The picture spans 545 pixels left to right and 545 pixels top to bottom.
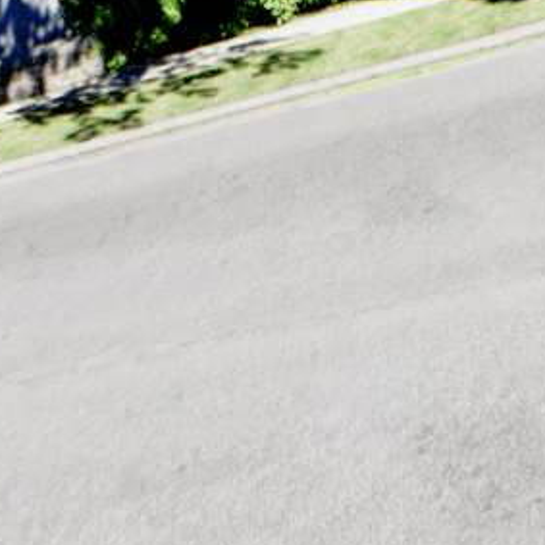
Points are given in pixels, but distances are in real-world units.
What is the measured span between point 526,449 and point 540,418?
0.22 metres

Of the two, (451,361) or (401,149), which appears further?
(401,149)

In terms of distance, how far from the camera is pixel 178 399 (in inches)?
166

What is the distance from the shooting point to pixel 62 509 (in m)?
3.76

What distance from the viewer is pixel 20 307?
572 cm

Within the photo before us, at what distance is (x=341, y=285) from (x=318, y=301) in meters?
0.23

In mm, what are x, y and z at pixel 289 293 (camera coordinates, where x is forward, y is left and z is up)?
(4814, -139, -164)

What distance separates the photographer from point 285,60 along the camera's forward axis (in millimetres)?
9001

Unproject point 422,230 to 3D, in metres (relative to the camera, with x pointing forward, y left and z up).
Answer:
(5.01, -1.23, 0.35)

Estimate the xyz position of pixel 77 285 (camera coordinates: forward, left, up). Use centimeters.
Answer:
(575, 180, -12)

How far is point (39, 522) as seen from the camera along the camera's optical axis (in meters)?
3.72

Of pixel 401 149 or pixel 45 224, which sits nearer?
pixel 401 149

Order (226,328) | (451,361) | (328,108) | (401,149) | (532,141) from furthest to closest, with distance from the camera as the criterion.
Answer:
1. (328,108)
2. (401,149)
3. (532,141)
4. (226,328)
5. (451,361)

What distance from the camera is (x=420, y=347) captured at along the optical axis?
4.01 metres

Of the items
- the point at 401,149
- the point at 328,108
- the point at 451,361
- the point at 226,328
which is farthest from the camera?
the point at 328,108

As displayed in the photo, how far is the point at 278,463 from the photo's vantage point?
3600 mm

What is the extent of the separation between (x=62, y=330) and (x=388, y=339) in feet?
9.13

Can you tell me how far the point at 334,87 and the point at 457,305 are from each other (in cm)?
456

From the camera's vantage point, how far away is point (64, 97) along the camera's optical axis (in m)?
10.6

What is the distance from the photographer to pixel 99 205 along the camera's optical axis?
23.1 ft

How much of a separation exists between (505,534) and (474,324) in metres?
1.45

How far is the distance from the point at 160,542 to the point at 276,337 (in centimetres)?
159

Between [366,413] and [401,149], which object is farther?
[401,149]
